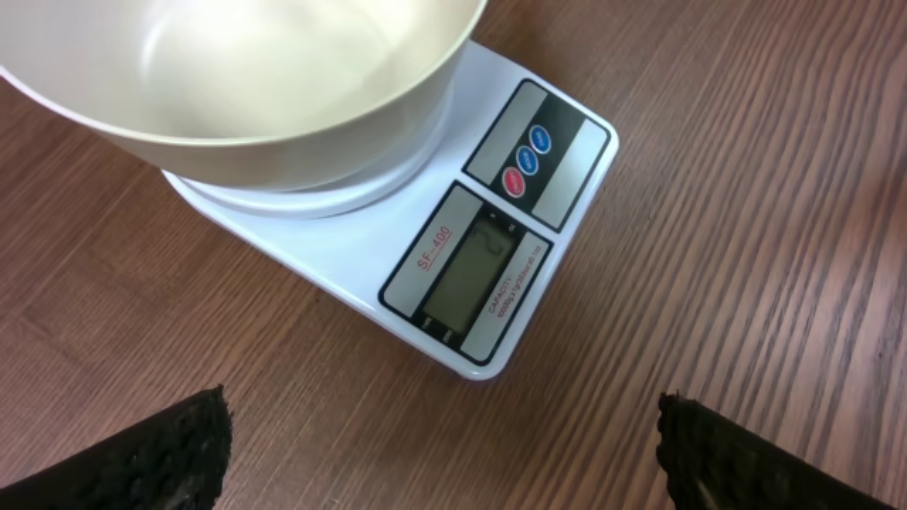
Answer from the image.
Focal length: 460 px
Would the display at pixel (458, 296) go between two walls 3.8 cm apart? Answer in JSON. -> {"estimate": true}
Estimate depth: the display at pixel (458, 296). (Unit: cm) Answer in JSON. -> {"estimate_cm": 20.3}
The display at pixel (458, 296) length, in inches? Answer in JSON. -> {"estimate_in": 2.0}
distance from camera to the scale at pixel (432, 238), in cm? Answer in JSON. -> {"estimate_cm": 20.7}
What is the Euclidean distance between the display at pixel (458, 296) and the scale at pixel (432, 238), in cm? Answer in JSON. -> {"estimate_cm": 2.8}
